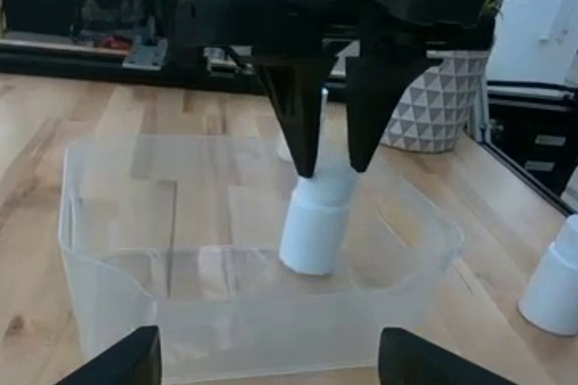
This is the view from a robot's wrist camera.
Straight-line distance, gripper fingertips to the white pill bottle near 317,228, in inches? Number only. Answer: 9.5
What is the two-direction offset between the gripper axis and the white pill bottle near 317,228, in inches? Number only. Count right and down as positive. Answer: [2.0, 1.7]
